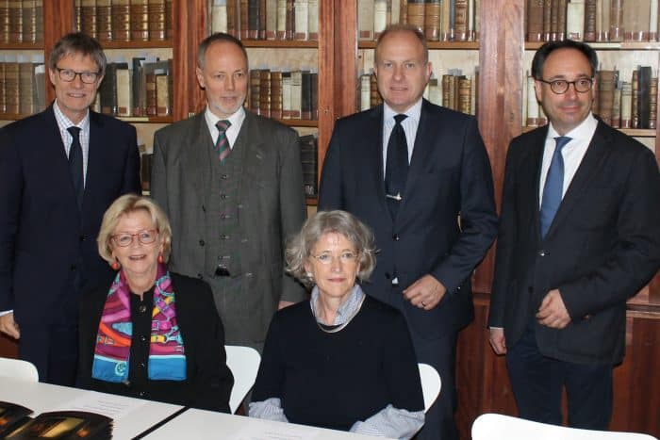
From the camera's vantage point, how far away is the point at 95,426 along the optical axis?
6.81 ft

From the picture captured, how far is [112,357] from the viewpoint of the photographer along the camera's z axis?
8.75 ft

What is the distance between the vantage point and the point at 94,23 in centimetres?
426

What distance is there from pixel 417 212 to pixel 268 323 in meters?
0.77

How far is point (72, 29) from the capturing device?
13.9ft

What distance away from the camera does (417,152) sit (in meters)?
3.15

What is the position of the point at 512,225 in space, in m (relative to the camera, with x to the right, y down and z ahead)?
(0.72, 0.02, 3.16)

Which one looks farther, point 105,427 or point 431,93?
point 431,93

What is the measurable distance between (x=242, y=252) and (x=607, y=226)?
1.40 m

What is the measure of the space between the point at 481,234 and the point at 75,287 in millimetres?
1666

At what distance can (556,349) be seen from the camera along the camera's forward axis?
2.93 meters

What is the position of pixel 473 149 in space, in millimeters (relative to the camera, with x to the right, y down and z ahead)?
(563, -277, 3146)

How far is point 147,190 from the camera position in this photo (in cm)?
434

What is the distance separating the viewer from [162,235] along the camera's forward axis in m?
2.88

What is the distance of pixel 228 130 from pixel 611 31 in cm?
176

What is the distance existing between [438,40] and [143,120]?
1.60 metres

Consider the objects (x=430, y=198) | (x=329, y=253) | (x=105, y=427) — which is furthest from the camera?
(x=430, y=198)

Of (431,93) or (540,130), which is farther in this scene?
(431,93)

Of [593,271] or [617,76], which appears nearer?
[593,271]

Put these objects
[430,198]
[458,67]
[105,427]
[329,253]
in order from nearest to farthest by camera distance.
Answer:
[105,427] < [329,253] < [430,198] < [458,67]

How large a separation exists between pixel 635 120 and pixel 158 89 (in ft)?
7.69

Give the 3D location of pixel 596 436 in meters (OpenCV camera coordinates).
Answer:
(0.68, 0.55, 2.05)

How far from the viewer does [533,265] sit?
2990 mm
